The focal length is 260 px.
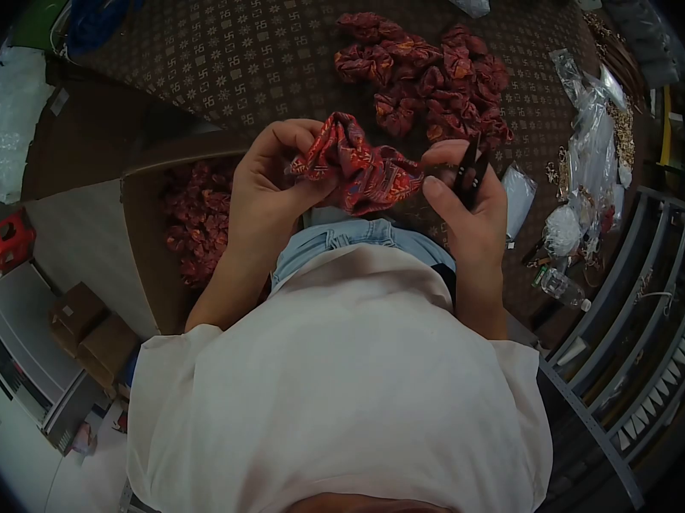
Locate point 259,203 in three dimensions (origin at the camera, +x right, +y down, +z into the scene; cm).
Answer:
(-5.8, -3.7, 17.5)

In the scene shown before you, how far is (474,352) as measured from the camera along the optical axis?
0.186 meters

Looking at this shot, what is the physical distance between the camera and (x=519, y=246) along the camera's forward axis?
1.800ft

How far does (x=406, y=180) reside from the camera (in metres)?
0.179

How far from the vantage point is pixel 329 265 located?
0.854 feet

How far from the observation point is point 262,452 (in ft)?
0.403

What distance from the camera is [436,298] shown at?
29.6 cm

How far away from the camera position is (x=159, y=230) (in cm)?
87.0

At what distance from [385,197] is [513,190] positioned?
0.466 m

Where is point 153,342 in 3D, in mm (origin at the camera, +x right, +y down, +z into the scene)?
(-216, 98, 231)

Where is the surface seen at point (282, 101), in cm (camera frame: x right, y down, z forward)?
(-10.8, -28.2, 40.9)

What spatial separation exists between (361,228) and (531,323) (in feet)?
2.278

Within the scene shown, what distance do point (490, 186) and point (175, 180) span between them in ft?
3.640

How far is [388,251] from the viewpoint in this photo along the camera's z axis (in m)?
0.302

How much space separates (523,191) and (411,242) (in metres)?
0.339

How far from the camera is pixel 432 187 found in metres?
0.180

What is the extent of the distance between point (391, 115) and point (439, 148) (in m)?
0.285
